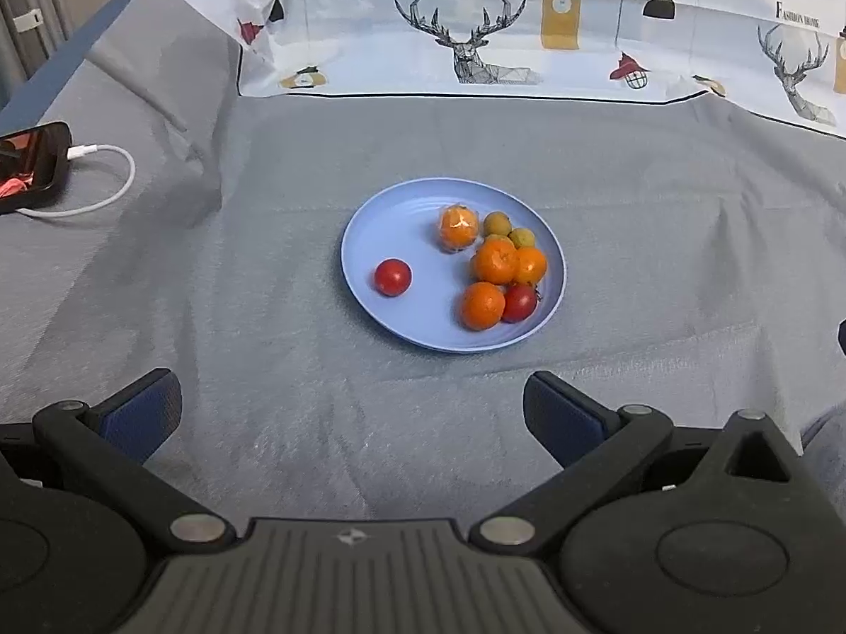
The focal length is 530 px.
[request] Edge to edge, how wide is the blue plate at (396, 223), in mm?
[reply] 193 mm
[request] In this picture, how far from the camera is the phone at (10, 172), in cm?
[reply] 30.4 cm
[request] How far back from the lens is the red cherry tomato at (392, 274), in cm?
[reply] 42.6 cm
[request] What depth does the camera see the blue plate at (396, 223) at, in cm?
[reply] 48.5 cm
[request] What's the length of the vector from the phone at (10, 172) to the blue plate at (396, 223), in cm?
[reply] 33.0 cm
